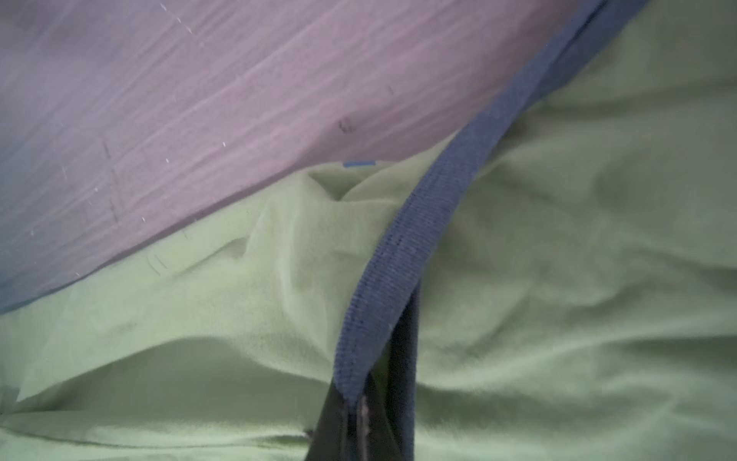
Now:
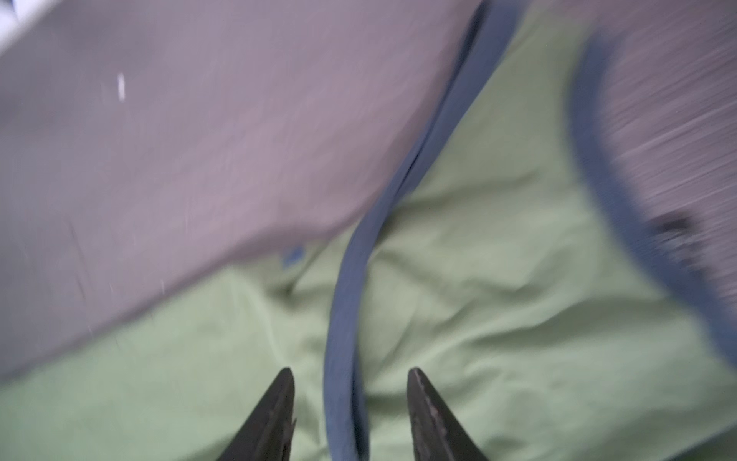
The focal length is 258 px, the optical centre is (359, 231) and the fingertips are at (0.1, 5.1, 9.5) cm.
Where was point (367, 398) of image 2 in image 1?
[433, 389]
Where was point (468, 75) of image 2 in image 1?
out of view
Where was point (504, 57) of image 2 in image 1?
out of view
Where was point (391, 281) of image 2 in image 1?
[506, 231]
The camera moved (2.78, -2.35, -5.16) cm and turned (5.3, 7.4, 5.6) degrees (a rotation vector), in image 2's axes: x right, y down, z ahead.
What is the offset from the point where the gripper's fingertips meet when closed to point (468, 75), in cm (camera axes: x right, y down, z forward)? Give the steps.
In image 1: out of view, so can't triangulate
Depth ~ 16.2 cm
Right of the camera ~ 6.8 cm
Down from the camera ~ -9.2 cm
From the fingertips = (right, down, depth) - fingertips = (6.8, -9.2, 16.2) - (0.1, 5.1, 9.5) = (6.7, -14.3, 6.7) cm
Between the fingers? no
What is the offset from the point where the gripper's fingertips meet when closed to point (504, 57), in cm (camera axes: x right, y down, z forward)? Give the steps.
In image 1: out of view, so can't triangulate
Depth ~ 16.3 cm
Right of the camera ~ 9.2 cm
Down from the camera ~ -10.3 cm
From the fingertips = (right, down, depth) - fingertips = (9.2, -10.3, 16.3) - (0.1, 5.1, 9.5) = (9.1, -15.4, 6.8) cm
Between the fingers? no
